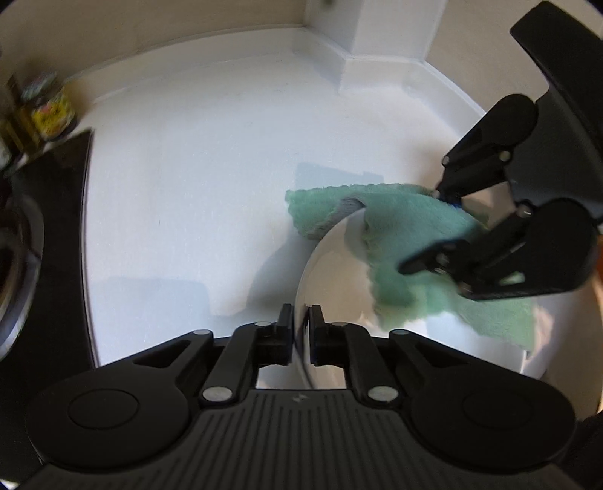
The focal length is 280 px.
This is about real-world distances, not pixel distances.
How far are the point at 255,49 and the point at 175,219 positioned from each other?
1.142 feet

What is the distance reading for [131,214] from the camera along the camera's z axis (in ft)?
0.77

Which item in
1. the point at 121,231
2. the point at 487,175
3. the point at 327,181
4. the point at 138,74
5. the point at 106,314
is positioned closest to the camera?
the point at 487,175

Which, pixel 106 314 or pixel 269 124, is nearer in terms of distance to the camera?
pixel 106 314

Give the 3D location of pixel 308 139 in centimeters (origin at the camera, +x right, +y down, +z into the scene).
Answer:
(0.7, -12.4, 30.7)

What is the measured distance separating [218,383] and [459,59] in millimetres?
478

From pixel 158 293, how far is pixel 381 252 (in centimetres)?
17.6

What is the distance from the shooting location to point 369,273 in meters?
0.21

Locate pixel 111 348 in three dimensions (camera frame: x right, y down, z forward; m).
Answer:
(-0.151, 0.080, 0.175)

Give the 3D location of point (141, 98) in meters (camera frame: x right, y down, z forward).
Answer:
(-0.238, -0.220, 0.324)

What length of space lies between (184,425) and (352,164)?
11.45 inches

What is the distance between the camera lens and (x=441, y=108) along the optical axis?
1.217 ft

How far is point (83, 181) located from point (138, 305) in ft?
0.57

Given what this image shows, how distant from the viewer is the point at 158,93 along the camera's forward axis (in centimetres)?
33.0

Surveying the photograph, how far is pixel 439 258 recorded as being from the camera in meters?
0.16

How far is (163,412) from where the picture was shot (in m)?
0.05

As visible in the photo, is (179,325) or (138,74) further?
(138,74)

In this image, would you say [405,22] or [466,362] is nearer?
[466,362]

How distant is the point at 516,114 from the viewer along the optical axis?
0.379 feet

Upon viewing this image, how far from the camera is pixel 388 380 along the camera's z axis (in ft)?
0.21

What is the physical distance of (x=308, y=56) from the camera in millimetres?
407

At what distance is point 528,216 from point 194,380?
15.1cm

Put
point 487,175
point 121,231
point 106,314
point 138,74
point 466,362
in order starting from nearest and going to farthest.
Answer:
1. point 466,362
2. point 487,175
3. point 106,314
4. point 121,231
5. point 138,74
